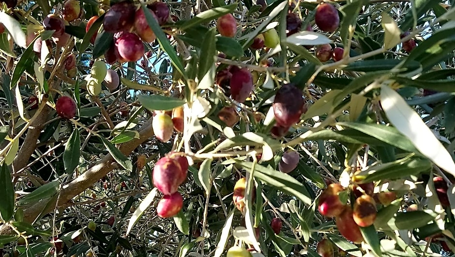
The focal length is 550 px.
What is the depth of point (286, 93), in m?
0.307
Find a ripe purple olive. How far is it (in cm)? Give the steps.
Position in the image: (288, 105)
Endpoints: (284, 127), (291, 84)
Apparent span = √((291 - 284)² + (127 - 84)²) = 44 px
True span ≈ 2.4 cm
Distance = focal length · true span / apparent span = 550 · 2.4 / 44 = 30.0 cm
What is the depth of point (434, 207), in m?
0.357
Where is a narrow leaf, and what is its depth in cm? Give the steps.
Position in the image: (280, 182)
Endpoints: (239, 161), (312, 200)
Apparent span = √((312 - 239)² + (200 - 161)²) = 83 px
True span ≈ 5.4 cm
Distance = focal length · true span / apparent span = 550 · 5.4 / 83 = 35.8 cm
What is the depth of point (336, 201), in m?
0.349
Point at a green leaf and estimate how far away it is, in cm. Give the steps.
Position in the image: (383, 134)
Endpoints: (338, 122), (417, 151)
Apparent span = √((417 - 338)² + (151 - 122)²) = 84 px
True span ≈ 4.4 cm
Distance = focal length · true span / apparent span = 550 · 4.4 / 84 = 28.8 cm
